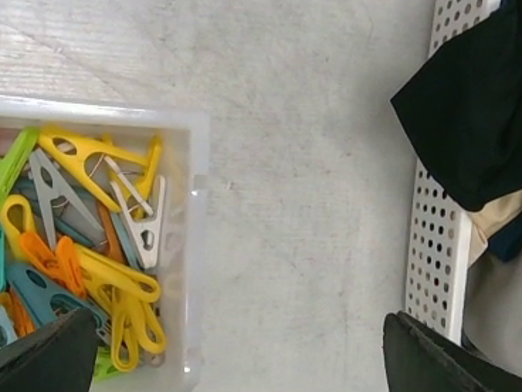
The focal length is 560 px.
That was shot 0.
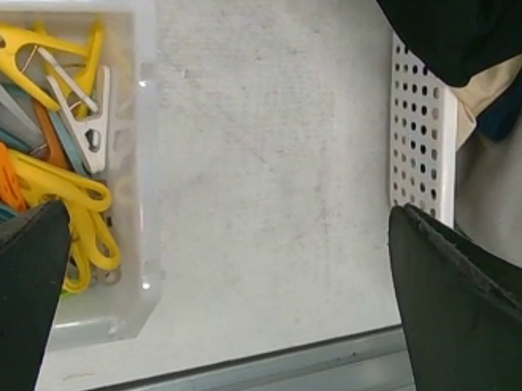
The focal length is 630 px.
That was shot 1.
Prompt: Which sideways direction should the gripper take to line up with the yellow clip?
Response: Left.

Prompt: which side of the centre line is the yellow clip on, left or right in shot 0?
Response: Left.

